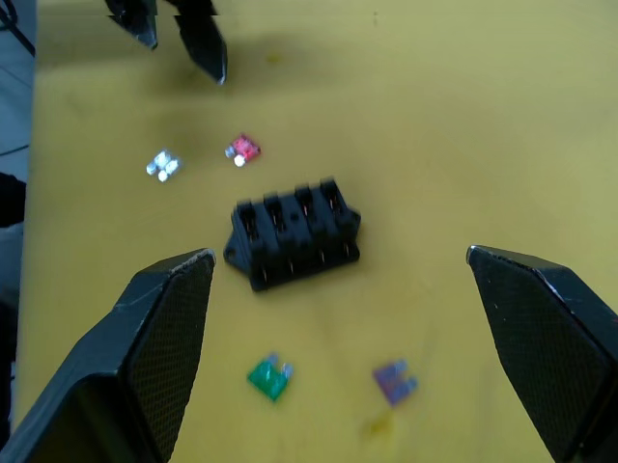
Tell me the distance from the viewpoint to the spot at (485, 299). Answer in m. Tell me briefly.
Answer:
In camera coordinates, the spot at (485, 299) has a depth of 0.098 m.
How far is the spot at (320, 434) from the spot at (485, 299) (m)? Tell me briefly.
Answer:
The 3D distance between the spot at (320, 434) and the spot at (485, 299) comes to 0.117 m.
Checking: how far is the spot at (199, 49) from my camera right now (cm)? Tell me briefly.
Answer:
The depth of the spot at (199, 49) is 24.9 cm.
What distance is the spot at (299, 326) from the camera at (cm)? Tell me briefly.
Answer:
The depth of the spot at (299, 326) is 20.1 cm.
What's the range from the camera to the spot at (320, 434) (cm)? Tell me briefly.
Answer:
The spot at (320, 434) lies at roughly 17.5 cm from the camera.
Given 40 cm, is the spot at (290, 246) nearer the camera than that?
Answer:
yep
